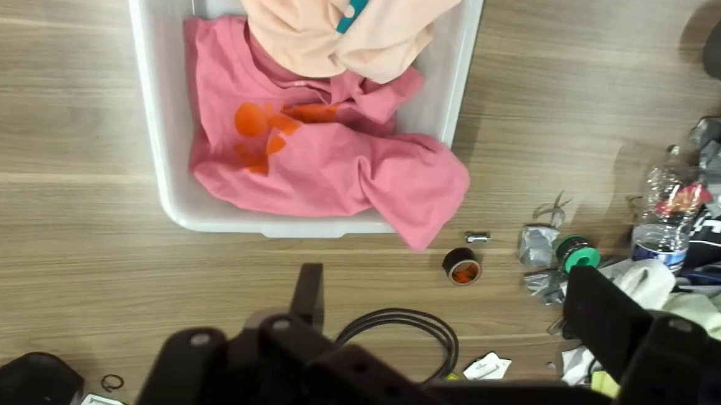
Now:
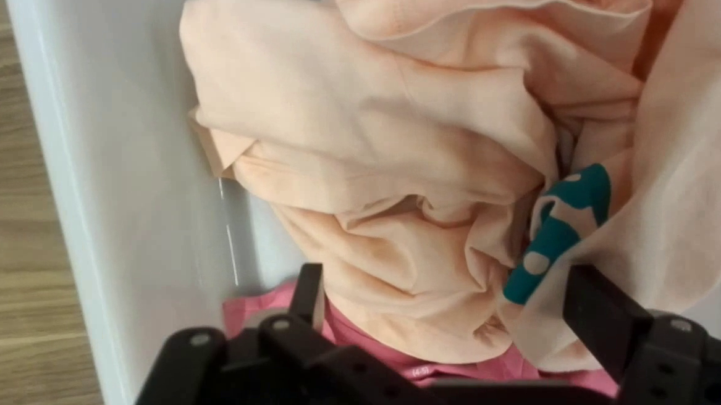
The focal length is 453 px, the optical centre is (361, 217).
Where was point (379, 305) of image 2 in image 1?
[279, 35]
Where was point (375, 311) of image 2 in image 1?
[277, 40]
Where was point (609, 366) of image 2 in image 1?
on the gripper
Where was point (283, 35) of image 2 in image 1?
out of view
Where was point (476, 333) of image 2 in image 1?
[330, 57]
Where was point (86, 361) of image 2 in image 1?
[85, 46]
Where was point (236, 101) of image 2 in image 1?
out of view
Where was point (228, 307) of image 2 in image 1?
[187, 23]
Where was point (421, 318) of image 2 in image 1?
[302, 48]
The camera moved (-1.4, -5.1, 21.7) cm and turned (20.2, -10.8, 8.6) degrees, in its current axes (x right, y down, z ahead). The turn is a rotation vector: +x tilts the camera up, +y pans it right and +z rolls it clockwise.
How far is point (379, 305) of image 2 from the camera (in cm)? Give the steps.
Same point in image 1: (279, 35)
Lens distortion: small
Corrected for the turn = (279, 35) rotated by (-20.2, 10.8, -8.6) degrees = (356, 212)
Parallax in y = 212 - 305 = -93 px
Pixels from centre = 212 - 217 = -5 px
Depth = (focal length * move down - pixels from centre * move ahead) / parallax = (453 * (-5.1) - (-5) * 21.7) / (-93) = (-2310.3 - (-108.5)) / (-93) = -2201.8 / (-93) = 23.7 cm
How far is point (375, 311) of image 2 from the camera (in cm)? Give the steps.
Same point in image 1: (277, 40)
Lens distortion: small
Corrected for the turn = (277, 40) rotated by (-20.2, 10.8, -8.6) degrees = (355, 216)
Parallax in y = 216 - 311 = -95 px
Pixels from centre = 216 - 217 = -1 px
Depth = (focal length * move down - pixels from centre * move ahead) / parallax = (453 * (-5.1) - (-1) * 21.7) / (-95) = (-2310.3 - (-21.7)) / (-95) = -2288.6 / (-95) = 24.1 cm
